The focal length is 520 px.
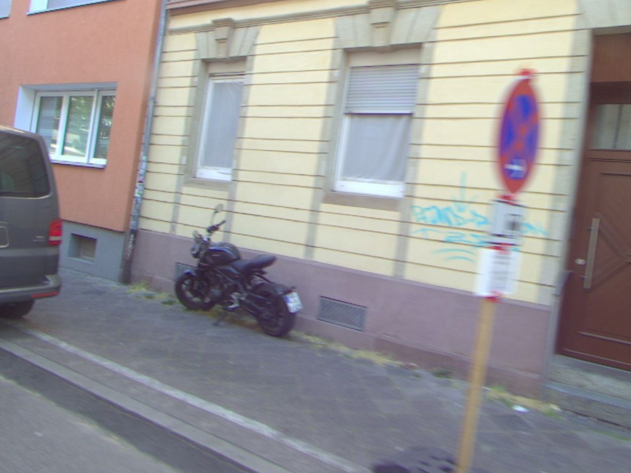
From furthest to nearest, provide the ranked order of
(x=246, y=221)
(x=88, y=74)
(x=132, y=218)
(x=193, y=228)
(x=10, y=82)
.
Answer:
(x=10, y=82)
(x=88, y=74)
(x=132, y=218)
(x=193, y=228)
(x=246, y=221)

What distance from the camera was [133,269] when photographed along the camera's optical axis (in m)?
8.61

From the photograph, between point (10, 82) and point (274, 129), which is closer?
point (274, 129)

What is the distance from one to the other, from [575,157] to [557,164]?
203 mm

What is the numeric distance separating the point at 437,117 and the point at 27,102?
9114mm

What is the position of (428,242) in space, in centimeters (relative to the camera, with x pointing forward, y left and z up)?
(562, -124, -7)

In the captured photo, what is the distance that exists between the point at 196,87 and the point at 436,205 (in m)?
4.41

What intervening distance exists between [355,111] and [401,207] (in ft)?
4.84

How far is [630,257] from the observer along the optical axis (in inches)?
195

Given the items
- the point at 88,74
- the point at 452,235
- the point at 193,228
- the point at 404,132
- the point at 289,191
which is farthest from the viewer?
the point at 88,74

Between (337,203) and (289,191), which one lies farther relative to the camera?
(289,191)

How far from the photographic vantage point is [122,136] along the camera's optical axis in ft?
29.3

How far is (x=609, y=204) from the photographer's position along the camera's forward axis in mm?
5128

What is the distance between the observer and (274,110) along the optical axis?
23.4ft

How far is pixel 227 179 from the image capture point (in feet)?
25.9

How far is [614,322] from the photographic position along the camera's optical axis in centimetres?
502

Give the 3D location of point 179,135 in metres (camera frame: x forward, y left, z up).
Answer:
(8.28, 2.04, 1.48)

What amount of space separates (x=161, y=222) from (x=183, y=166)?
91cm

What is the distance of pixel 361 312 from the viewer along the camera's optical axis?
6.03 m

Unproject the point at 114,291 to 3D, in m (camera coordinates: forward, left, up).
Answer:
(8.22, 2.96, -0.79)

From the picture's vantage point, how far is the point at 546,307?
189 inches

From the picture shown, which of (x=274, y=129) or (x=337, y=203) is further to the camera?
(x=274, y=129)

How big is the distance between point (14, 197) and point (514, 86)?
468cm
